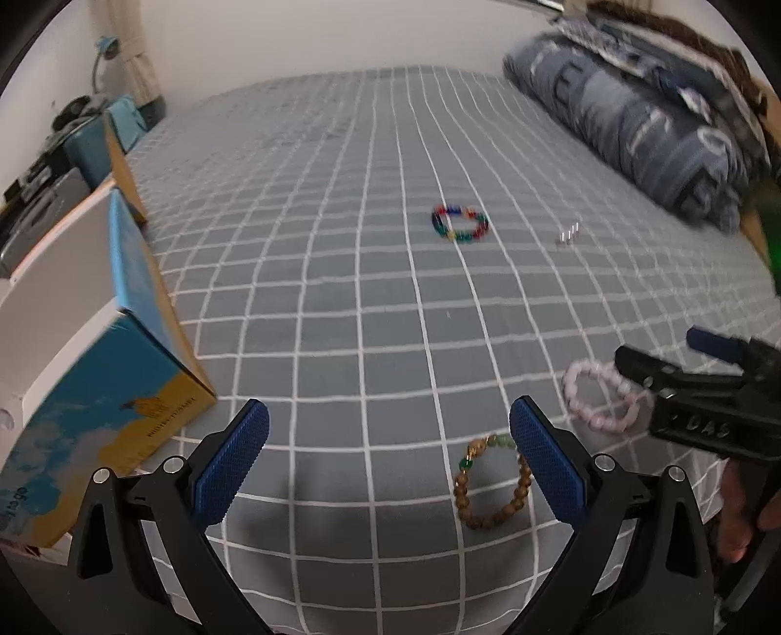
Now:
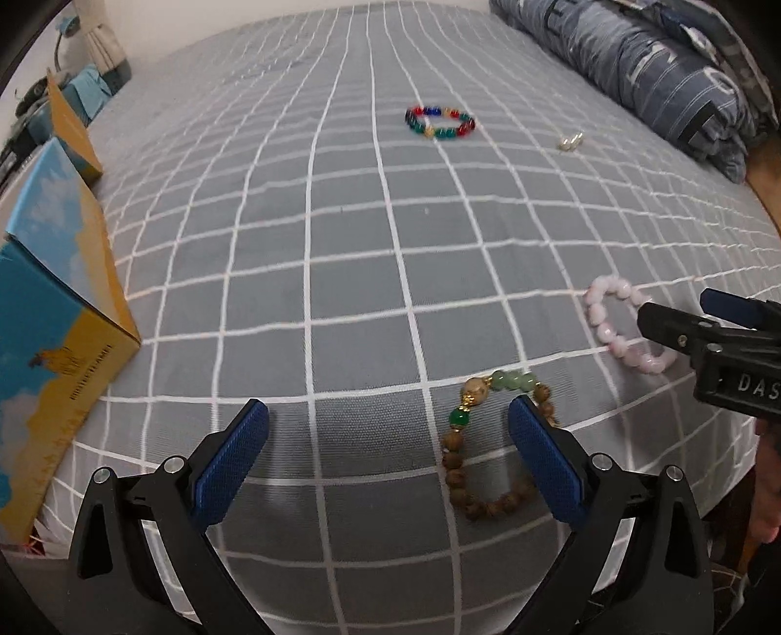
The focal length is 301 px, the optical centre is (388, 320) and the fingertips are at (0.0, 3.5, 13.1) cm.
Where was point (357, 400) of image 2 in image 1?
[397, 451]
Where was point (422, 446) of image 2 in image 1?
[440, 481]
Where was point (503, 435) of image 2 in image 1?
[495, 475]
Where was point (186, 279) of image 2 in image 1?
[259, 352]
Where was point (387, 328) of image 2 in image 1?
[419, 403]
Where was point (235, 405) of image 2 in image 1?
[308, 452]
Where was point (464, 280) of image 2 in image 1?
[473, 368]
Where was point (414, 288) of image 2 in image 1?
[438, 374]
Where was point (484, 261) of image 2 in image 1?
[488, 353]
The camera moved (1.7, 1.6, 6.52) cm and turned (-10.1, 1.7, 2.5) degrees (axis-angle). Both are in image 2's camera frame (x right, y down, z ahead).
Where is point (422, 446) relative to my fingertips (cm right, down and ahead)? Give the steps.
In image 1: (440, 481)
Lens distortion: too large to triangulate
Depth by eye ≈ 11.4 cm
Right of the camera ≈ 1.4 cm
Down from the camera ≈ 5.1 cm
From the fingertips = (right, down, depth) - fingertips = (1.4, 5.1, 11.4) - (0.0, 3.5, 13.1) = (1.4, 1.6, -1.7) cm
Is that point where the fingertips would close? maybe
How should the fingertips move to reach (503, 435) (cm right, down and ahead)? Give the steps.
In image 1: (495, 475)
Lens distortion: too large to triangulate
Depth by eye ≈ 11.5 cm
Right of the camera ≈ 4.9 cm
Down from the camera ≈ 4.9 cm
From the fingertips = (right, down, depth) - fingertips = (4.9, 4.9, 11.5) - (0.0, 3.5, 13.1) = (4.9, 1.4, -1.6) cm
Is that point where the fingertips would close? maybe
